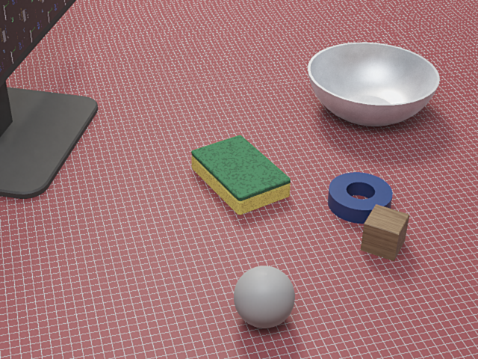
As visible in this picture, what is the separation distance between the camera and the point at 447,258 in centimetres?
83.4

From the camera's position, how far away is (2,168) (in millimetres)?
929

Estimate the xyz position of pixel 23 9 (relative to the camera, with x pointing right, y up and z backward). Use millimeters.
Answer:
(-262, 206, -978)

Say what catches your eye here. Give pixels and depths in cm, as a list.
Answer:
- ball (264, 297): 71.4 cm
- cube (385, 232): 81.3 cm

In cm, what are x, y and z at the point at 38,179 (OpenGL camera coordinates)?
(-22.8, 0.0, -91.4)

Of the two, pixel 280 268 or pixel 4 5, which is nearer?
pixel 280 268

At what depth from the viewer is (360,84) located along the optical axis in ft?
3.631

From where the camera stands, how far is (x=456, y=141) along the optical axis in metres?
1.014

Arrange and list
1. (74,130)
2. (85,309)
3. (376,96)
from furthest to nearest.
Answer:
(376,96), (74,130), (85,309)

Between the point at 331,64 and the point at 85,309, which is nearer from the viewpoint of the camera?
the point at 85,309

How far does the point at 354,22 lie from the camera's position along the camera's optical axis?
1.294 meters

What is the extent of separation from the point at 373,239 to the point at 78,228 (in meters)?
0.311

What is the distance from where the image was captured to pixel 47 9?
3.440 ft

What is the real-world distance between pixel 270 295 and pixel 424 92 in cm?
45.6

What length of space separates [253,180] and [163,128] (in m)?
0.185

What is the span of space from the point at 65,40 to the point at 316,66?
400mm

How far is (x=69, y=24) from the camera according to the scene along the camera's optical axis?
126.5 cm

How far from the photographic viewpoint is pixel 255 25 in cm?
127.7
